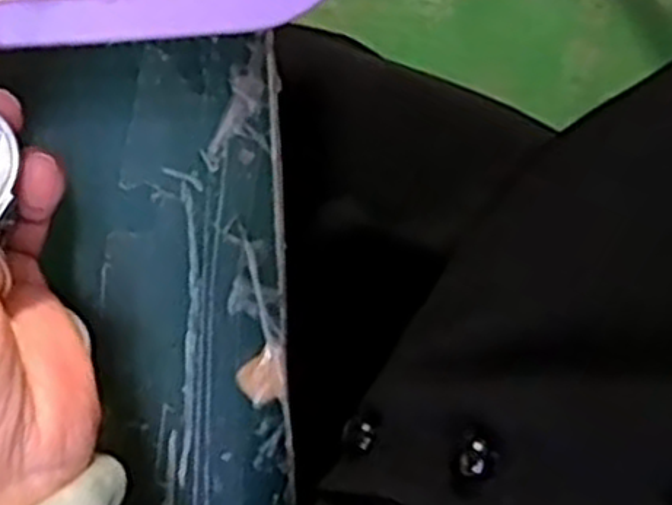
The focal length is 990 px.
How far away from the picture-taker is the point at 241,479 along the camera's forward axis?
0.32m

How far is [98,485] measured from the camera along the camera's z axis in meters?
0.21

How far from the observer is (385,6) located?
1.10 m

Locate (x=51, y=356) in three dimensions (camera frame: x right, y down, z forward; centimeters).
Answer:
(-6.2, 2.3, 21.4)

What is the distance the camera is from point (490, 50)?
1.13 meters

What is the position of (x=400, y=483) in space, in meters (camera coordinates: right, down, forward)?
(0.011, 0.048, 0.225)

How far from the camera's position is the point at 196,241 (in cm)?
32.2

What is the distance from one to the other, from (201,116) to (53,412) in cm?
14.2

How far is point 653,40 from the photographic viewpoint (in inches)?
46.19

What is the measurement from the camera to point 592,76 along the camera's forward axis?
45.51 inches

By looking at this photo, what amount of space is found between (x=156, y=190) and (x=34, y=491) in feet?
0.45

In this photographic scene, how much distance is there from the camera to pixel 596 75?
115.5 centimetres

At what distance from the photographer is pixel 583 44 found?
45.41 inches

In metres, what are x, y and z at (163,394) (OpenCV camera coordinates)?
(-0.055, 0.045, 0.317)
